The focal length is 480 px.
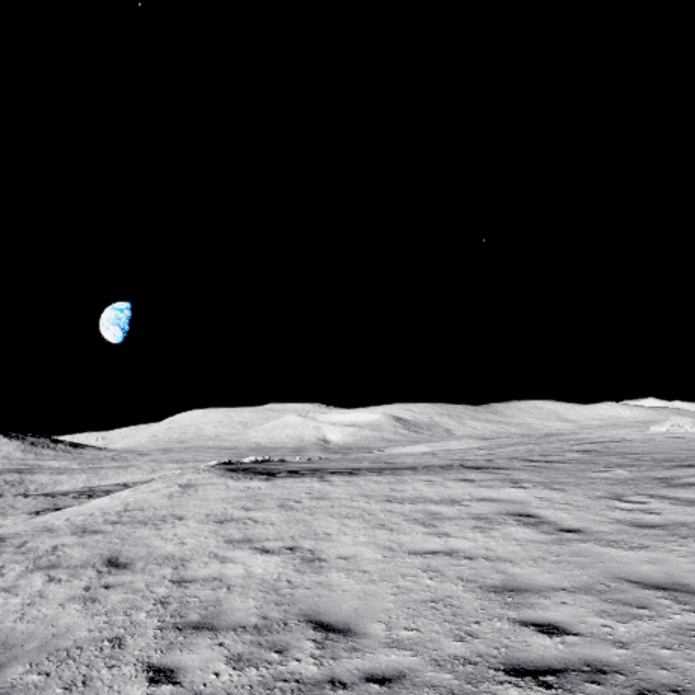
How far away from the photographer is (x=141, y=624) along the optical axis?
5985mm

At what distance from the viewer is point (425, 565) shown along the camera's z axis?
7.48m

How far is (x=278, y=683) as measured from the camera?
4270mm

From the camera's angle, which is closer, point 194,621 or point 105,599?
point 194,621

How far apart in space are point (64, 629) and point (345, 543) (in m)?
4.90

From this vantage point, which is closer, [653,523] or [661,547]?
[661,547]

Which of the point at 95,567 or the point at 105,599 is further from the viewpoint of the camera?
the point at 95,567

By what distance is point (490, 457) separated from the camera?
74.5 feet

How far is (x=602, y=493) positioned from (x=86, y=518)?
50.9ft

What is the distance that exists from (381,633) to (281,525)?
6069 millimetres

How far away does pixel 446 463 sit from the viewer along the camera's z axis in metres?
20.7

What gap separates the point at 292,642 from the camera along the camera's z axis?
512cm

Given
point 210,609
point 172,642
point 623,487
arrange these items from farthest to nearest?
point 623,487 → point 210,609 → point 172,642

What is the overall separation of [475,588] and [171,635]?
4.03 metres

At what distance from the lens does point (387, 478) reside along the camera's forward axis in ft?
50.0

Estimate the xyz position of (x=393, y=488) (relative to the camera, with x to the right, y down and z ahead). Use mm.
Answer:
(1298, 4244, 13613)

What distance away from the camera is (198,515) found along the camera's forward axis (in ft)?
42.1

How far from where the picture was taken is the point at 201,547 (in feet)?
31.7

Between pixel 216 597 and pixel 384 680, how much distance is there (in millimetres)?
3571

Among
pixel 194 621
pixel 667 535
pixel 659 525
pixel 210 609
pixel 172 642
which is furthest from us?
pixel 659 525

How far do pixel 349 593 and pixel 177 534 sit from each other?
20.6ft

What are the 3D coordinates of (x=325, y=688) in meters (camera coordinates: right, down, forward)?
(-0.20, 3.18, 4.11)

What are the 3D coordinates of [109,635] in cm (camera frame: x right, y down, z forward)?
(-309, 379, 572)
